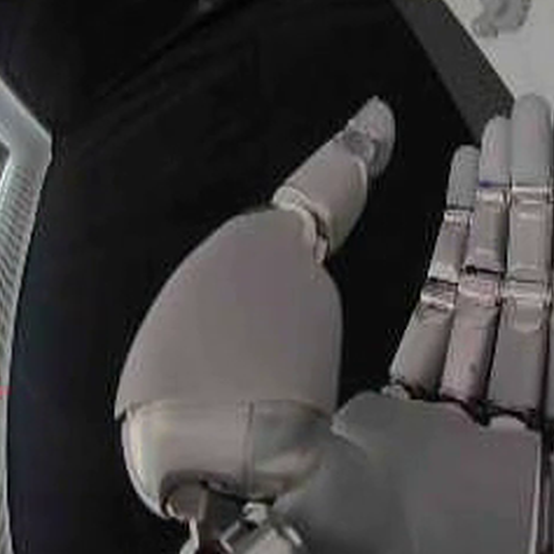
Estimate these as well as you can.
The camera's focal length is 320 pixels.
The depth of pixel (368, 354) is sixty-one centimetres.
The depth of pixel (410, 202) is sixty-four centimetres.
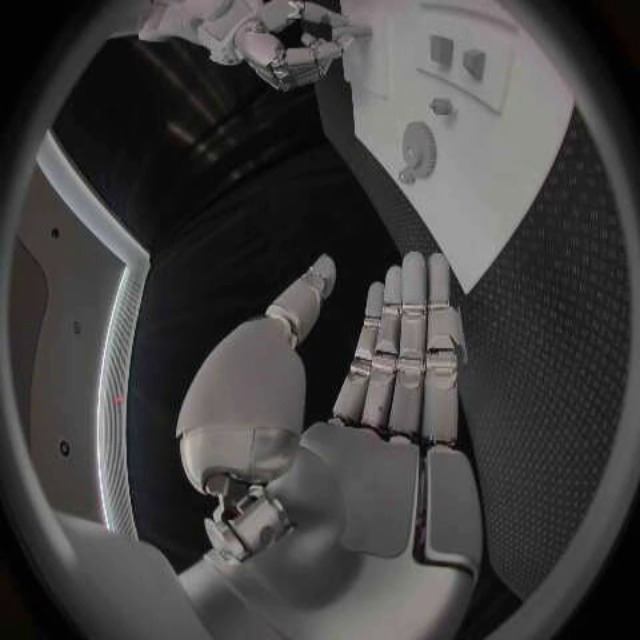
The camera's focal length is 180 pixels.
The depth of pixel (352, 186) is eighty-nine centimetres.
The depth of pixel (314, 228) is eighty-three centimetres.
